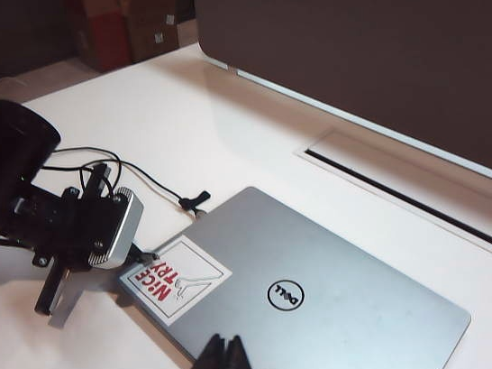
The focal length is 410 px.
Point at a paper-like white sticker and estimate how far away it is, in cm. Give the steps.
Location: (186, 273)
Opposite edges: (143, 302), (205, 252)
Size in the image = sqrt((205 - 143)^2 + (302 - 252)^2) = 80 px
Real size ≈ 9.0 cm
Depth = focal length * real size / size in the image = 410 * 9.0 / 80 = 46.1 cm
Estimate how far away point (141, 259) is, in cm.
47.6
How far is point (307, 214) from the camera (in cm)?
57.9
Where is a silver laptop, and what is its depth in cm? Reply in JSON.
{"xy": [330, 323], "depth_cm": 42.3}
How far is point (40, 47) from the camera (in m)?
2.79
